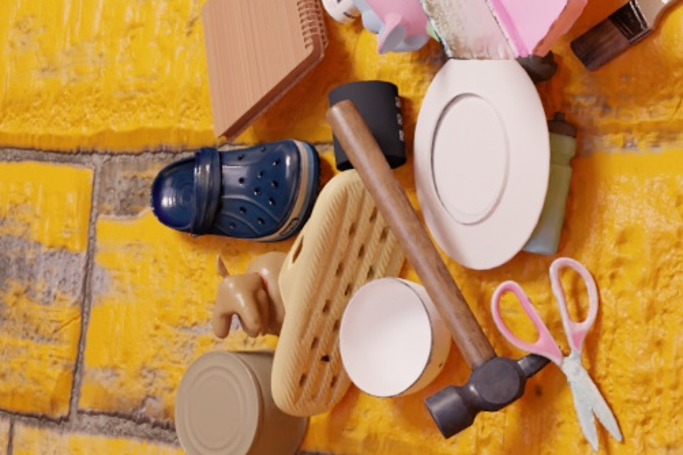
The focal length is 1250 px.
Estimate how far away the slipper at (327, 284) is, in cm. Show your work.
Edges: (372, 197), (279, 408)
Real size across the view ≈ 23.0 cm
Apparent size = √((372 - 279)² + (408 - 197)²) = 231 px
Distance = focal length × real size / apparent size = 1250 × 23.0 / 231 = 124.5 cm
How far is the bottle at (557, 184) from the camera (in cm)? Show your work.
Edges: (564, 116), (536, 254)
Real size across the view ≈ 12.8 cm
Apparent size = √((564 - 536)² + (254 - 116)²) = 141 px
Distance = focal length × real size / apparent size = 1250 × 12.8 / 141 = 113.5 cm
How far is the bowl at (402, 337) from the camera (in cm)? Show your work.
Edges: (395, 277), (395, 397)
Real size across the view ≈ 11.5 cm
Apparent size = 397 - 277 = 120 px
Distance = focal length × real size / apparent size = 1250 × 11.5 / 120 = 119.8 cm
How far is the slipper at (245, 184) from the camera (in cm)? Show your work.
Edges: (150, 189), (320, 189)
Real size across the view ≈ 18.3 cm
Apparent size = 320 - 150 = 170 px
Distance = focal length × real size / apparent size = 1250 × 18.3 / 170 = 134.6 cm
